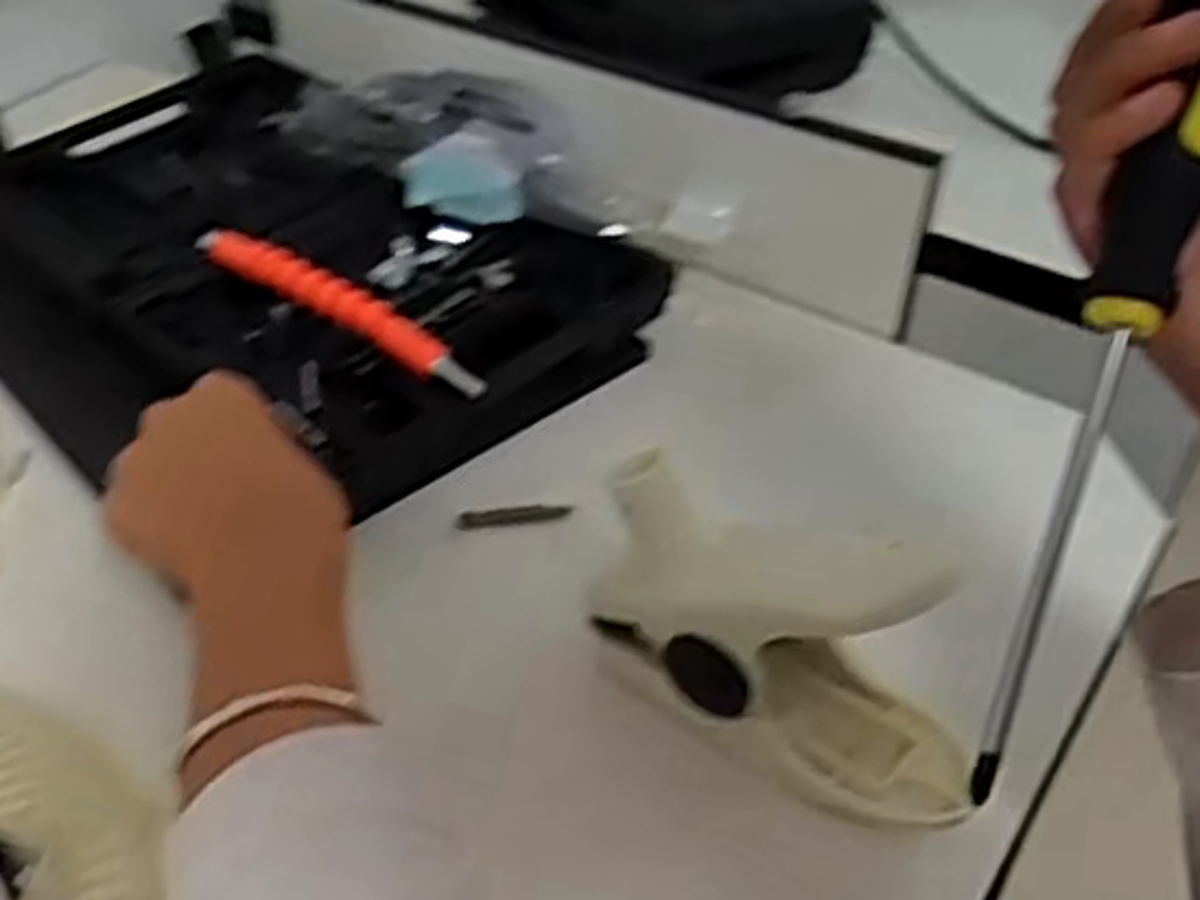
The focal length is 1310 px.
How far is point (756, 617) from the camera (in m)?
0.416
